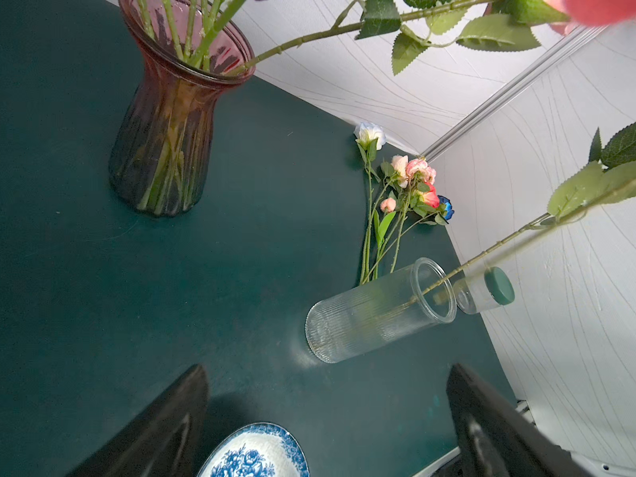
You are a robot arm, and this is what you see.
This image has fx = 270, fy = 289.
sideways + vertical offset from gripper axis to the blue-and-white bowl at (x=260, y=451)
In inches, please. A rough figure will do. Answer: Aligning the claw with the blue-and-white bowl at (x=260, y=451) in the gripper's frame takes 3 in left and 9 in down.
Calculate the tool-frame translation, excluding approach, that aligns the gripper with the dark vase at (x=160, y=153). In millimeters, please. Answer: The in-plane displacement from the gripper axis to the dark vase at (x=160, y=153) amounts to 172 mm left and 31 mm up.
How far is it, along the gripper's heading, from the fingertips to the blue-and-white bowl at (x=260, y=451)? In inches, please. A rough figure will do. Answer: The remaining forward travel before the fingers are even with the blue-and-white bowl at (x=260, y=451) is 3 in.
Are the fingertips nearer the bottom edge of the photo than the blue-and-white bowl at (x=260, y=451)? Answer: No.
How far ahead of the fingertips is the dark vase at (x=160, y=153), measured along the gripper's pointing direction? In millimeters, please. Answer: Along where the gripper points, the separation between its tips and the dark vase at (x=160, y=153) is 216 mm.
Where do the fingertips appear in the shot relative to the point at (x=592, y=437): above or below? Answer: In the shot, the fingertips are above the point at (x=592, y=437).
